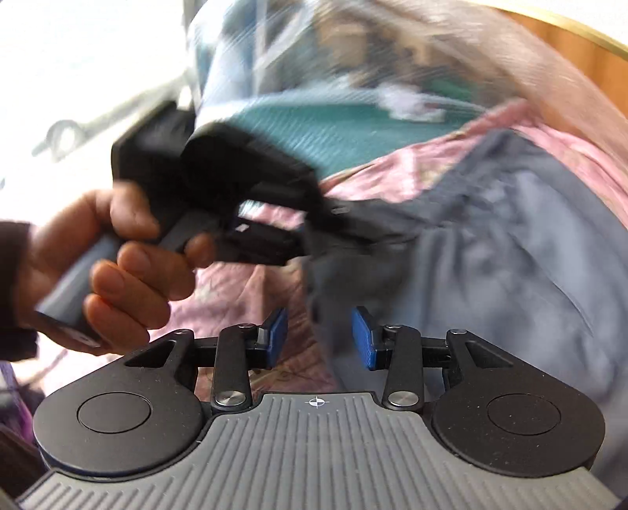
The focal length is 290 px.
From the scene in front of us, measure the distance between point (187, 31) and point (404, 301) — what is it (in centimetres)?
72.8

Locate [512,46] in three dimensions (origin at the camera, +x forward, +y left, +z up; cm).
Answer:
(27.2, -27.8, 28.6)

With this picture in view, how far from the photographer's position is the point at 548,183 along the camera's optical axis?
0.866ft

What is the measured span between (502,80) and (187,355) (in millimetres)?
467

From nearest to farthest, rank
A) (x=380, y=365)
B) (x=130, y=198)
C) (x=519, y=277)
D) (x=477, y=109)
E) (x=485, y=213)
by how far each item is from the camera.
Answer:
(x=380, y=365) → (x=130, y=198) → (x=519, y=277) → (x=485, y=213) → (x=477, y=109)

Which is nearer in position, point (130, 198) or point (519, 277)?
point (130, 198)

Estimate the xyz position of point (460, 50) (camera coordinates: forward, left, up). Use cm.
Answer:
(32.7, -21.4, 29.5)

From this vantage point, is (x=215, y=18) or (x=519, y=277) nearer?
(x=519, y=277)

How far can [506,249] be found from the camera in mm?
249

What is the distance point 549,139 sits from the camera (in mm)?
368

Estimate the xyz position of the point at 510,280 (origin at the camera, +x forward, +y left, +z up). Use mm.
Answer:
(226, -176, -28)

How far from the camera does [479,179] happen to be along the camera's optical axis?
0.305m

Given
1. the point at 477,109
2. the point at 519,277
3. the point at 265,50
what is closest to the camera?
the point at 519,277

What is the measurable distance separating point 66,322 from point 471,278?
0.966ft

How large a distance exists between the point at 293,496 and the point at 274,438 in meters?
0.014

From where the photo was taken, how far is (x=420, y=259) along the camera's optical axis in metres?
0.251

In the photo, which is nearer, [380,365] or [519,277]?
[380,365]

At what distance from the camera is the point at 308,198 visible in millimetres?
186

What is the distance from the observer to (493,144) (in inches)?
12.19

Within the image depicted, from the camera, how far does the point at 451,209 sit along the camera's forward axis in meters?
0.293

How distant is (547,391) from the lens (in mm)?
49

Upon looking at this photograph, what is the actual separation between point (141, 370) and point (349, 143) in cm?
44.6

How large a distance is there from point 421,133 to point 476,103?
122 mm
